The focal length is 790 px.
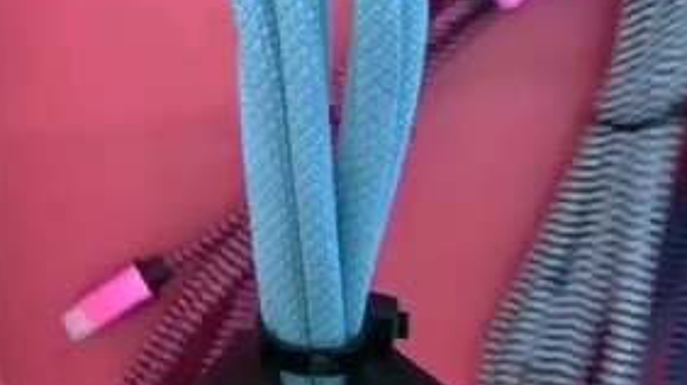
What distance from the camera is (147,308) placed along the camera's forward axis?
0.621ft

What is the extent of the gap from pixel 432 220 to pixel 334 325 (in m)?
0.106

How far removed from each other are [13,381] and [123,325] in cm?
3.3

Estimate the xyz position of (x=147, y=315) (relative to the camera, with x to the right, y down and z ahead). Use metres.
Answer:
(-0.049, 0.030, 0.190)

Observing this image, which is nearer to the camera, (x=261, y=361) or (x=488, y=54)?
(x=261, y=361)

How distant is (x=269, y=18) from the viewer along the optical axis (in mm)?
91

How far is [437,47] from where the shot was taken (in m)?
0.181

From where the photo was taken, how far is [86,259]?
18.9 centimetres

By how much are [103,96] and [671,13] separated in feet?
0.422

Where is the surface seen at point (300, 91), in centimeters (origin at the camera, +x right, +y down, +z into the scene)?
(-0.5, -1.1, 9.0)

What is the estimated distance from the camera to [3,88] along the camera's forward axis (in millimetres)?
183

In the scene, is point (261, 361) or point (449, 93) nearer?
point (261, 361)

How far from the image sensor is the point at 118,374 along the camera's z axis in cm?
19.2

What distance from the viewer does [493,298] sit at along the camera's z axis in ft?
0.650

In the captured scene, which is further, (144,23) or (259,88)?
(144,23)

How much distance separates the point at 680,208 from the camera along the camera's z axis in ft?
0.615

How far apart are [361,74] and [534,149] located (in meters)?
0.113

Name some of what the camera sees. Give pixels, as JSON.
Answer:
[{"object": "light-blue cable", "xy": [313, 64]}]
